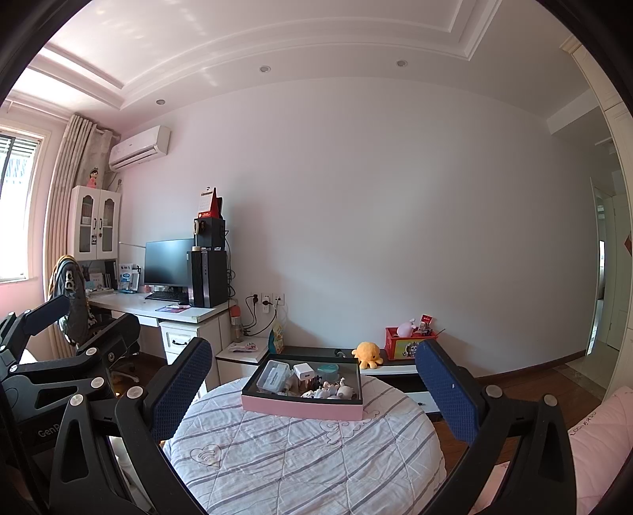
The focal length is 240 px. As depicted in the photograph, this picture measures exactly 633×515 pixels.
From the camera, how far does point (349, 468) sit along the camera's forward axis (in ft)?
1.05

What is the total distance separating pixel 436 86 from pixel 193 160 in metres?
2.24

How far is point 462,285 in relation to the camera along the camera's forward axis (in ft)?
5.10

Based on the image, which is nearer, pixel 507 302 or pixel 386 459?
pixel 386 459

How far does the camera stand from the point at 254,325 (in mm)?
1736

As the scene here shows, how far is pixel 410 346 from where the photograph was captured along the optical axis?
1.41 m

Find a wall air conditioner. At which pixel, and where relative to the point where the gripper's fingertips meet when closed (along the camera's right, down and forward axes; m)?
(141, 149), offset (-1.608, -1.186, 1.533)

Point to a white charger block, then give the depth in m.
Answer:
(304,371), 0.569 m

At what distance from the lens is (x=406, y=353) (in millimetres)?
1420

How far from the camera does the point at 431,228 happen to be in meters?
1.57

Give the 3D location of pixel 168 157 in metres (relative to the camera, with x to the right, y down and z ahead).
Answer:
(-1.335, -1.059, 1.812)

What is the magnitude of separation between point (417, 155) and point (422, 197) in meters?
0.33

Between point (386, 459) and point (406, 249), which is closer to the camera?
point (386, 459)

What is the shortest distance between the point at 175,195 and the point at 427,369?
222.0cm

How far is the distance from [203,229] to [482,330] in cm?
218.5

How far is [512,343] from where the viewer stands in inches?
59.04

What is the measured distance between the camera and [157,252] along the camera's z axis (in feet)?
5.47

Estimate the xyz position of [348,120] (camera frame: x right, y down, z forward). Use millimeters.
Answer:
(280, -1155, 1601)

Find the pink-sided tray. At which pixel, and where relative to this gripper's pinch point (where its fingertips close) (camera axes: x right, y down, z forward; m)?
(303, 408), offset (-0.020, 0.267, 0.352)

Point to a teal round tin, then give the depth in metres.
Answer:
(328, 371), 0.647 metres

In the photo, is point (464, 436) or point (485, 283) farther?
point (485, 283)

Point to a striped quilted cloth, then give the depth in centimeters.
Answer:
(301, 468), 32.4 centimeters

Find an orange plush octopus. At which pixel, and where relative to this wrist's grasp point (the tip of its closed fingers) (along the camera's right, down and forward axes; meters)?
[368,353], offset (0.335, 0.452, 1.237)
